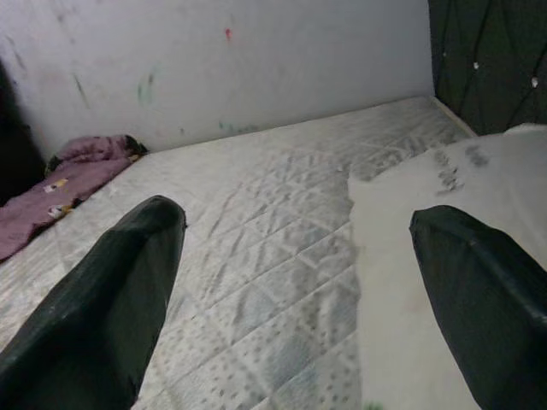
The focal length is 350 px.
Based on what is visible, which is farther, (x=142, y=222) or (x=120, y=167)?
(x=120, y=167)

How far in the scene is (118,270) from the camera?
0.064 meters

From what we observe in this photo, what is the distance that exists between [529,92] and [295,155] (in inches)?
24.23

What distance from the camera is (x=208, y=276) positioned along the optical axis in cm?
66.1

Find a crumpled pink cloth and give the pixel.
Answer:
(77,174)

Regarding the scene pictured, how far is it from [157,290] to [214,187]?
969 mm

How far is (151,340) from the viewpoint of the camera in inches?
3.12

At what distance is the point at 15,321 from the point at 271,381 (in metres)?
0.581

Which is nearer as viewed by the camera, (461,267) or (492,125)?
(461,267)

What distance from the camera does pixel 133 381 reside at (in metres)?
0.070

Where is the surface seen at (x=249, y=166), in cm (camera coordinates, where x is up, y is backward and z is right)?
(11.3, -111.5, -8.0)

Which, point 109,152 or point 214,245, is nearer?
point 214,245

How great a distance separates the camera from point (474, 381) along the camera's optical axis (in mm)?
76

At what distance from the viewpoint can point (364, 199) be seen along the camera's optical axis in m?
0.582

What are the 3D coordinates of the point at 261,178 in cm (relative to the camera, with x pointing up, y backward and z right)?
(6.5, -99.7, -3.5)

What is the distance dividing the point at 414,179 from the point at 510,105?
363 mm

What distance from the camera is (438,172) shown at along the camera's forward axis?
46.2 centimetres

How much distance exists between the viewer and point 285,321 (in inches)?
20.38
